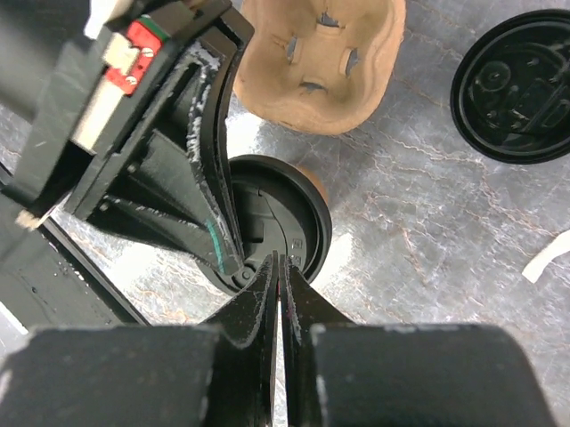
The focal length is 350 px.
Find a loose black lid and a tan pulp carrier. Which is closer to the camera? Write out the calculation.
Loose black lid: at (521, 76), depth ≈ 22.4 cm
Tan pulp carrier: at (321, 62), depth ≈ 25.8 cm
Compare the depths: 22.4 < 25.8
Closer to the camera: loose black lid
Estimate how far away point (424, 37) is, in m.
0.239
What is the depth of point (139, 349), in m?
0.033
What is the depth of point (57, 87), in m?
0.098
